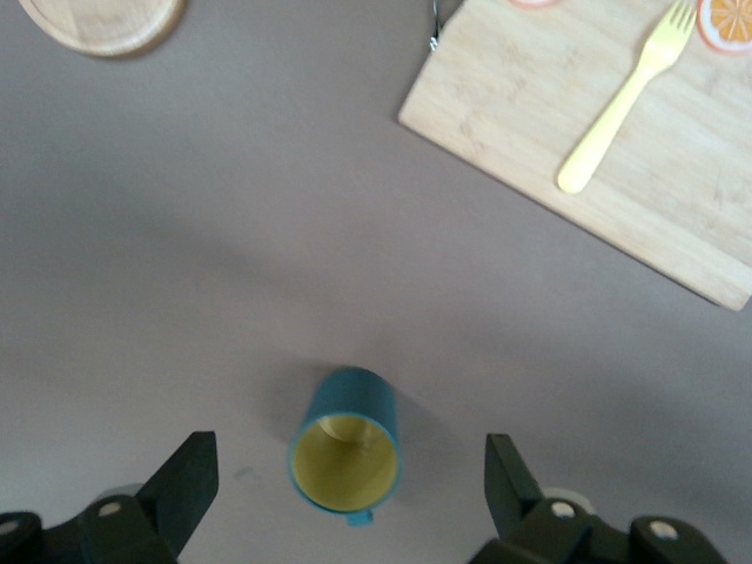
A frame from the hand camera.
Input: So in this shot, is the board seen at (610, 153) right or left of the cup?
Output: right
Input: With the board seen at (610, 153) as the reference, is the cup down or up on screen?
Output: down
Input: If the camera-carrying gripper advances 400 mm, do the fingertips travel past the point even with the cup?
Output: yes
